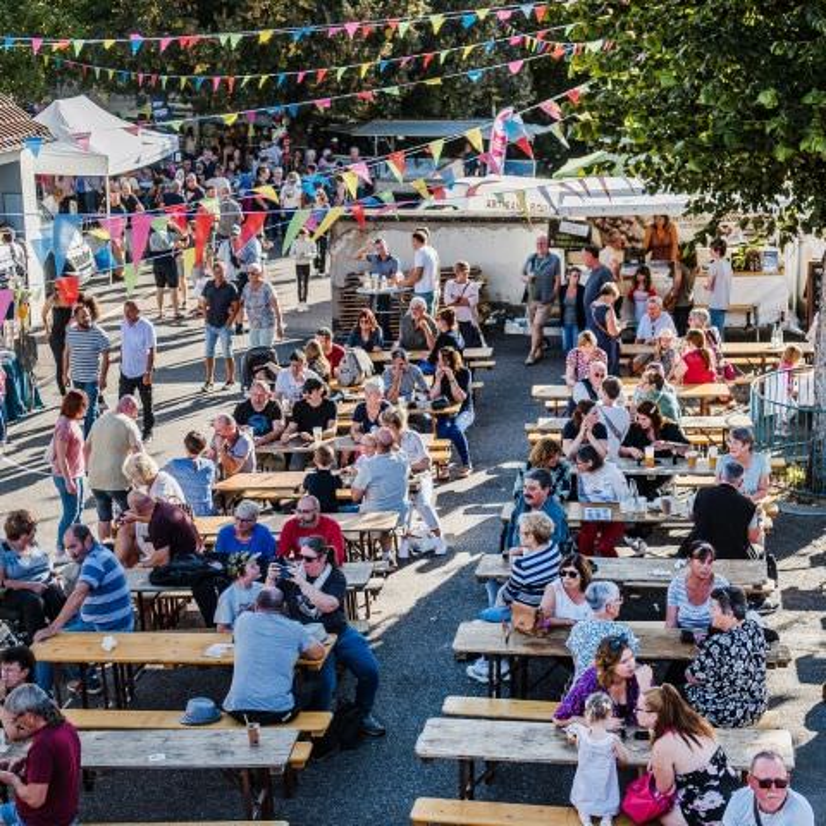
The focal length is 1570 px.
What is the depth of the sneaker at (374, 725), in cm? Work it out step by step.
Edge pixels: (362, 727), (385, 727)
True size across the line of sight ~ 14.7 cm
Apparent size = 385 - 362 = 23 px
Depth = focal length * true size / apparent size = 1570 * 14.7 / 23 = 1003.4 cm
